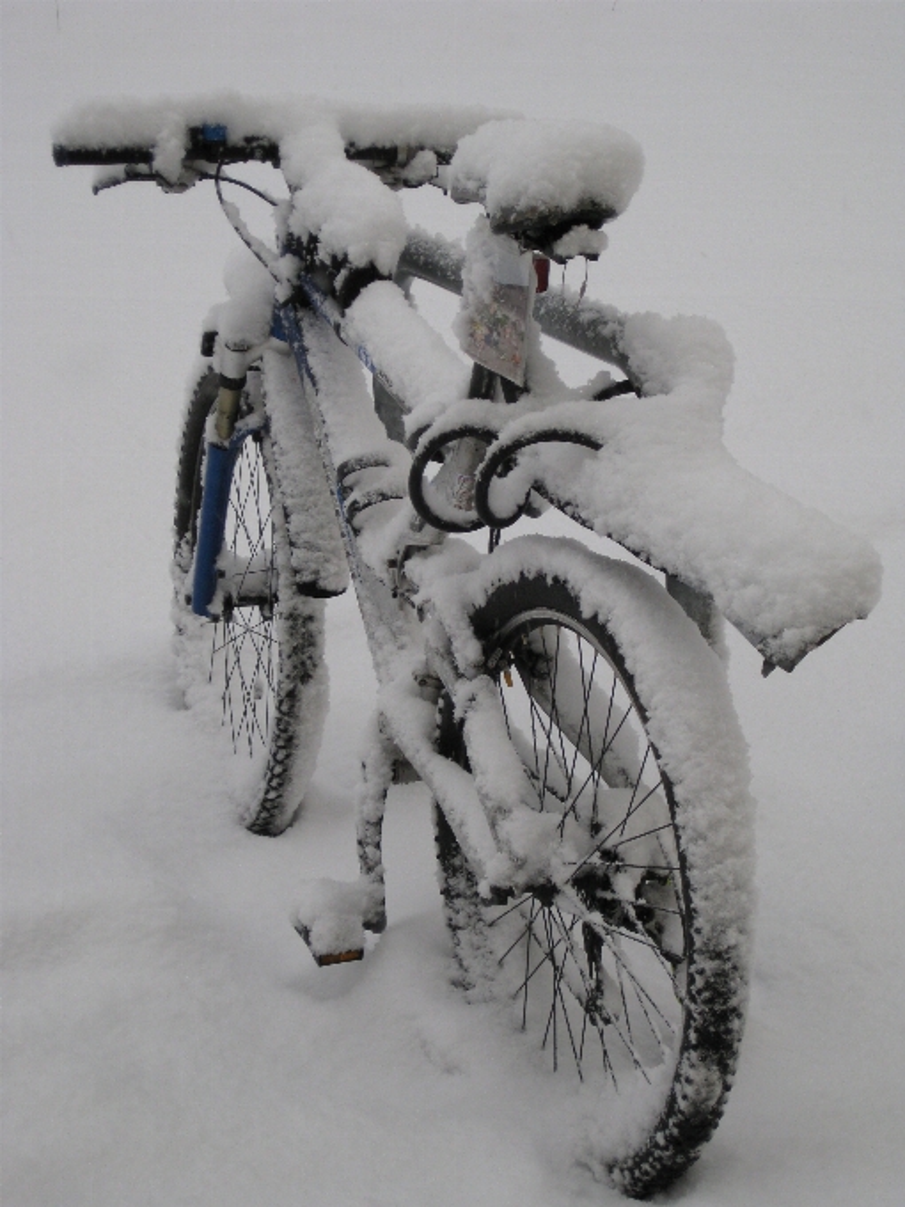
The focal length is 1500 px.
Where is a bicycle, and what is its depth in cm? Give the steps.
Pixel: (524, 622)
Edge pixels: (311, 107), (701, 1145)
Size in pixels = √((701 - 311)² + (1145 - 107)²) = 1109 px
Actual size ≈ 110.4 cm
Depth = focal length × actual size / size in pixels = 1500 × 110.4 / 1109 = 149.3 cm
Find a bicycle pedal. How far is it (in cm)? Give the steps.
Pixel: (334, 920)
Edge pixels: (323, 966), (343, 883)
Size in pixels = √((343 - 323)² + (966 - 883)²) = 85 px
Actual size ≈ 9.4 cm
Depth = focal length × actual size / size in pixels = 1500 × 9.4 / 85 = 165.9 cm
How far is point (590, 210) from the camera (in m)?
1.255
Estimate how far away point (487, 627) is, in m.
1.497
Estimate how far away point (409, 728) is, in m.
1.574
